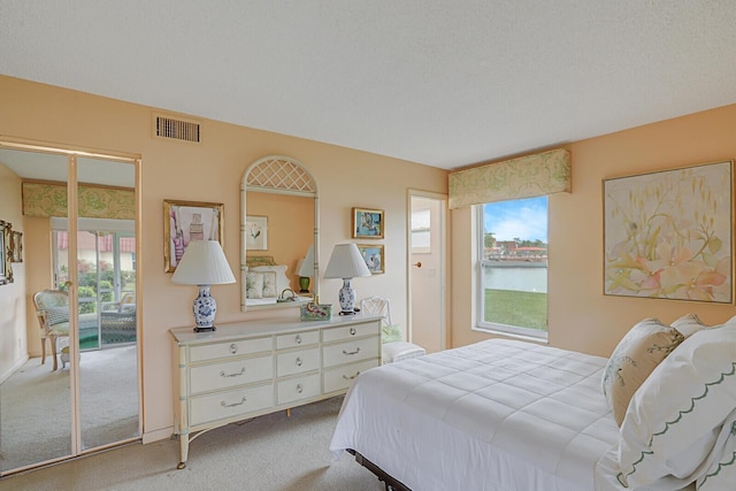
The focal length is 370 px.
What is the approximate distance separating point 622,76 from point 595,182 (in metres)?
1.33

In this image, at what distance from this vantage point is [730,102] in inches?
104

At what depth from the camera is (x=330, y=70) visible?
2174mm

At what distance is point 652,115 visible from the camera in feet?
9.36

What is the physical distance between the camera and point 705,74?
2.20 metres

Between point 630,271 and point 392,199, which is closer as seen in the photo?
point 630,271

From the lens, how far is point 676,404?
3.59 feet

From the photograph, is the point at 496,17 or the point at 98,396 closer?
the point at 496,17

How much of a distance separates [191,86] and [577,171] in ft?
10.9

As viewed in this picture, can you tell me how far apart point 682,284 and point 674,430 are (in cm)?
230

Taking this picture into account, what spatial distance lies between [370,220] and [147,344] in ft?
7.45

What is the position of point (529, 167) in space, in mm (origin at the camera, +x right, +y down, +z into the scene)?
(1628, -788, 3719)

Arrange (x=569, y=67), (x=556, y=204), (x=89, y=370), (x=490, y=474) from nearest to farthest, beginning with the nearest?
(x=490, y=474), (x=569, y=67), (x=89, y=370), (x=556, y=204)

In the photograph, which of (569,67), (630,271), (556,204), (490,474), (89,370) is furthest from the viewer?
(556,204)

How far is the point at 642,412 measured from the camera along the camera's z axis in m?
1.18

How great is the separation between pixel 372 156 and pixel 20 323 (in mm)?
3119

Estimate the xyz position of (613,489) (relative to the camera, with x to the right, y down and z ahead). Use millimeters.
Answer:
(775, 770, 1166)

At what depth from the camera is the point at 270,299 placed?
3203 mm

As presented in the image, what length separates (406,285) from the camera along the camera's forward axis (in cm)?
424

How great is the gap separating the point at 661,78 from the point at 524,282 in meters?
2.29

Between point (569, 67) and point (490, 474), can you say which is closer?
point (490, 474)

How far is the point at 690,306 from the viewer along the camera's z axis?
281 cm

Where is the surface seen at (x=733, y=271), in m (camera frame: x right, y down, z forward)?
(2.58, 0.19, 2.61)
